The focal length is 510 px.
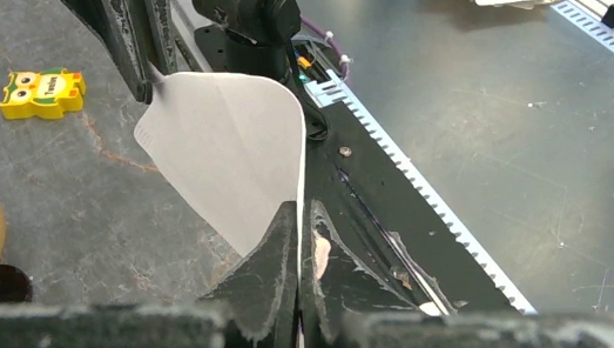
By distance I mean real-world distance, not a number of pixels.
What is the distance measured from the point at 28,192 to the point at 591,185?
50.4 centimetres

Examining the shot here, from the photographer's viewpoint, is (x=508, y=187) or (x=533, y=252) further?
(x=508, y=187)

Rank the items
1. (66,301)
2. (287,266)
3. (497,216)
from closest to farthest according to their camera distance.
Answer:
(287,266) < (66,301) < (497,216)

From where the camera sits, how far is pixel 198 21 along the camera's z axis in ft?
1.94

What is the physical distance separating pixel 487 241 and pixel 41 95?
426mm

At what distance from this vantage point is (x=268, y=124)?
15.5 centimetres

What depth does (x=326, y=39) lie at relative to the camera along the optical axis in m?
0.57

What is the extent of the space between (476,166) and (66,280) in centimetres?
36.4

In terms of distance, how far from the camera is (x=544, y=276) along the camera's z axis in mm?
411

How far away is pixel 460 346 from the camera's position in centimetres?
3.3

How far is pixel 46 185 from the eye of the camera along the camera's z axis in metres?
0.43

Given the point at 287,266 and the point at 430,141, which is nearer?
the point at 287,266

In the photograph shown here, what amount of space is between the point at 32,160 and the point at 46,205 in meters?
0.06

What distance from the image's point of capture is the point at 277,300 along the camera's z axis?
80 millimetres

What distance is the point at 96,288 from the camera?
382mm

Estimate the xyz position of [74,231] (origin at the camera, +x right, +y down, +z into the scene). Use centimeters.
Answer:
(-18.7, 4.5, 41.0)

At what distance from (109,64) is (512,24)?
486 mm

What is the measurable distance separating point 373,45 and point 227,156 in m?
0.45

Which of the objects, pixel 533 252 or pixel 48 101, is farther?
pixel 48 101

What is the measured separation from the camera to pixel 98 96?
0.51 meters

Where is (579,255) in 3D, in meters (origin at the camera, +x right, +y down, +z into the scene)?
(0.228, 0.068, 0.426)

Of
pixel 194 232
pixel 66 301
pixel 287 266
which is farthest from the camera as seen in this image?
pixel 194 232

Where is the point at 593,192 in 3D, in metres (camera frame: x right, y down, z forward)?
(0.266, 0.017, 0.470)
